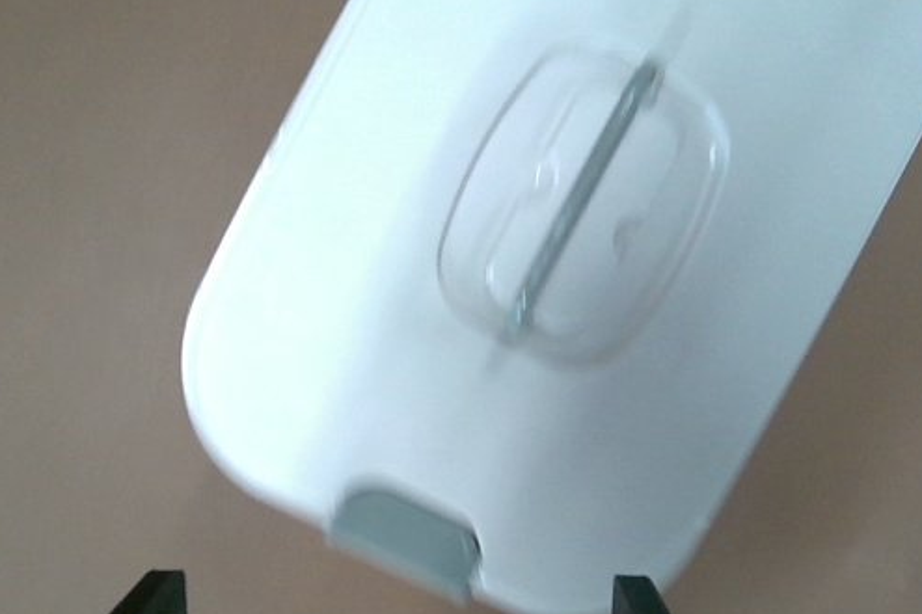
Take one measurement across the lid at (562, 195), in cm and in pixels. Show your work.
Actual size ≈ 23.8 cm
Edge pixels: (315, 64), (816, 331)
Apparent size = √((816 - 315)² + (331 - 64)²) = 568 px
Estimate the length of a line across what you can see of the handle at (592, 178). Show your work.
Actual size ≈ 12.9 cm
Edge pixels: (508, 337), (656, 59)
Apparent size = √((656 - 508)² + (337 - 59)²) = 315 px
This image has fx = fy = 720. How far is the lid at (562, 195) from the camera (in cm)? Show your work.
Distance from the camera = focal length · actual size / apparent size = 720 · 23.8 / 568 = 30.2 cm
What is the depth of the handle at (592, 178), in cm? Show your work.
Distance from the camera = focal length · actual size / apparent size = 720 · 12.9 / 315 = 29.5 cm
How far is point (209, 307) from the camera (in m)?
0.287
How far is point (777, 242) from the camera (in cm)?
30.7
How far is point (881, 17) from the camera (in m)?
0.301
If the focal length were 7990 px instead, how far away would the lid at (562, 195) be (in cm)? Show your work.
Distance from the camera = focal length · actual size / apparent size = 7990 · 23.8 / 568 = 334.8 cm
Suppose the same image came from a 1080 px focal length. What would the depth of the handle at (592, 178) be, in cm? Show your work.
Distance from the camera = focal length · actual size / apparent size = 1080 · 12.9 / 315 = 44.2 cm
